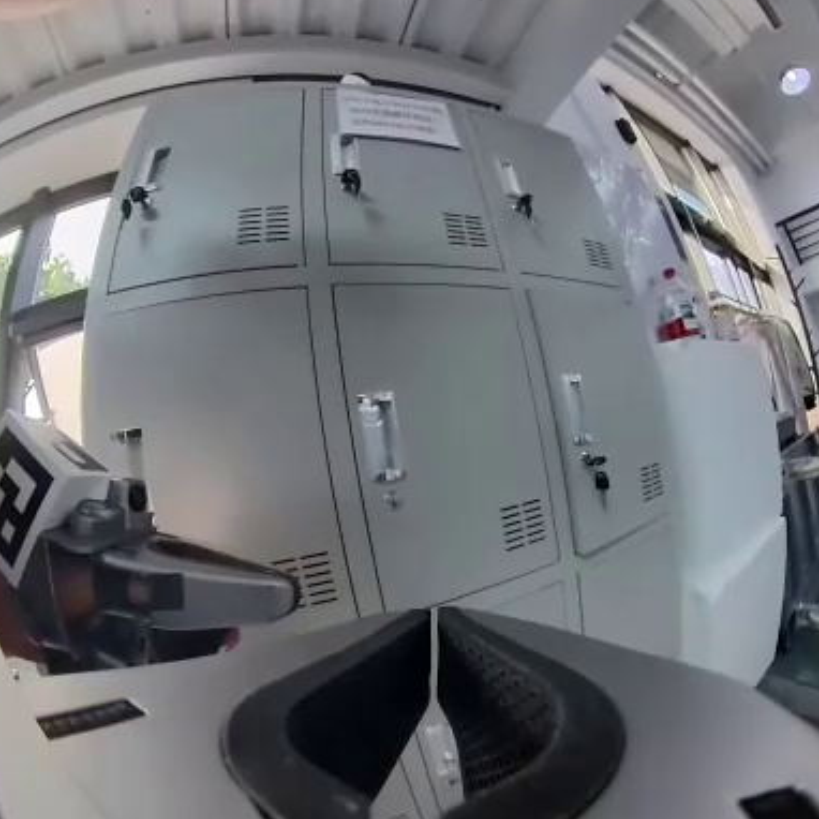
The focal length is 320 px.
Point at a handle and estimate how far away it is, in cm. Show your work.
Position in the image: (374, 406)
Edge pixels: (374, 393), (389, 483)
Apparent size = √((389 − 374)² + (483 − 393)²) = 91 px
Physical size ≈ 10.8 cm
Depth = focal length × physical size ÷ apparent size = 320 × 10.8 ÷ 91 = 38.0 cm
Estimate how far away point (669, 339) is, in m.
0.729
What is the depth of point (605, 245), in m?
0.557
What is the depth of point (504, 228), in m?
0.466
